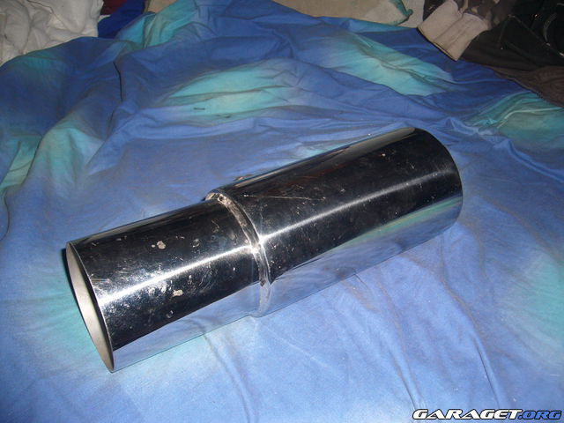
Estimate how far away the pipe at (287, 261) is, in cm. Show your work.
Endpoints: (79, 310), (458, 172)
Physical size ≈ 35.9 cm
Apparent size = √((458 - 79)² + (310 - 172)²) = 403 px
Focal length ≈ 570 px
Depth = focal length · physical size / apparent size = 570 · 35.9 / 403 = 50.8 cm
